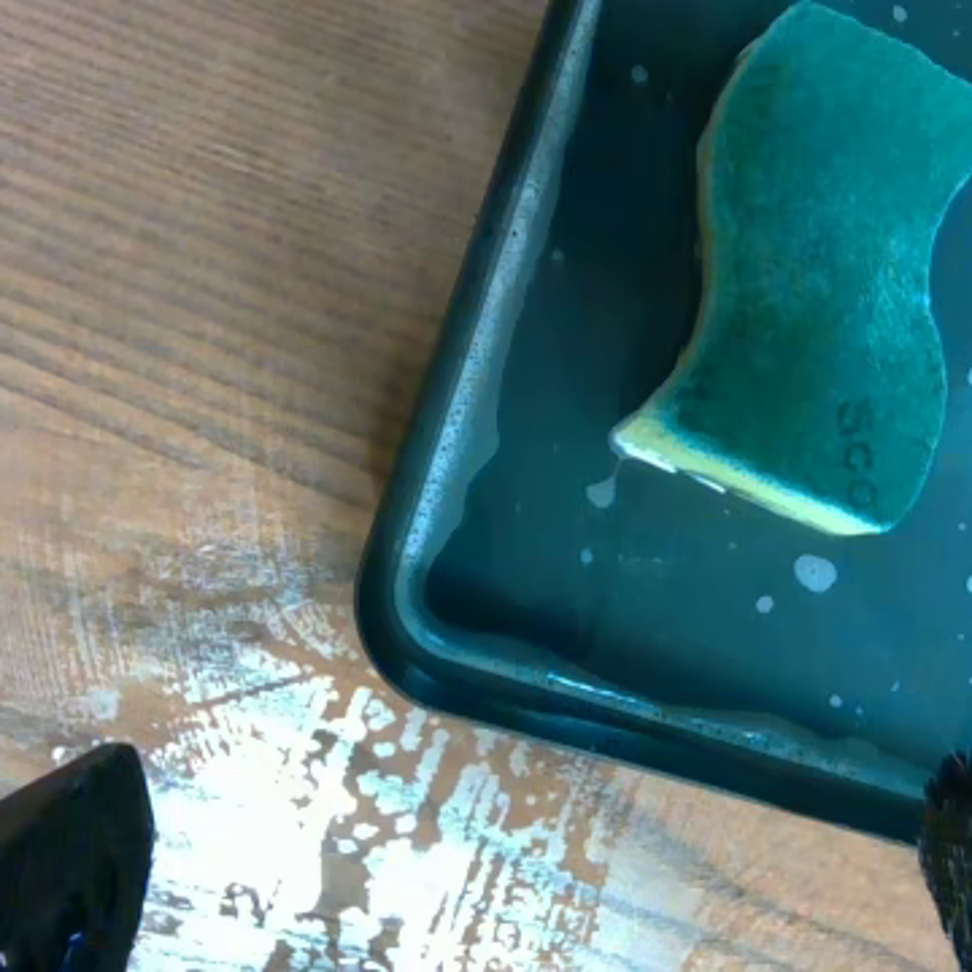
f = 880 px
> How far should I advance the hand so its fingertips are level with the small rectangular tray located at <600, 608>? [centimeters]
11.5 centimeters
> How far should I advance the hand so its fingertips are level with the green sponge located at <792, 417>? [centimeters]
12.2 centimeters
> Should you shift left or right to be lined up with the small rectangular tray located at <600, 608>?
right
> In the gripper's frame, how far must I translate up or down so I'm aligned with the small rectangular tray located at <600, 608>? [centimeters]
down by 5.3 centimeters
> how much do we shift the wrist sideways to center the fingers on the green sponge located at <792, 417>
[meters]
right by 0.060 meters
